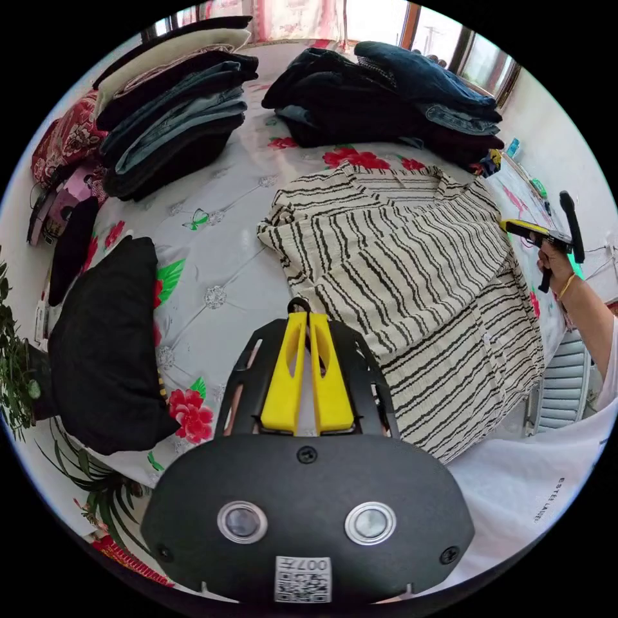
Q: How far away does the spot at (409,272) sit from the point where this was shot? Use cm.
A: 23.2
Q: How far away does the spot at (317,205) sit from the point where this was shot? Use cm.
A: 26.9
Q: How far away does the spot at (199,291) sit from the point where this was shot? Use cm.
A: 24.3
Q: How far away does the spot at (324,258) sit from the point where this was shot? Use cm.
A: 24.1
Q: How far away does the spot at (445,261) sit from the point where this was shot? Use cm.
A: 23.5
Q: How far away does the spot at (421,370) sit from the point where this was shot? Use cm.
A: 22.2
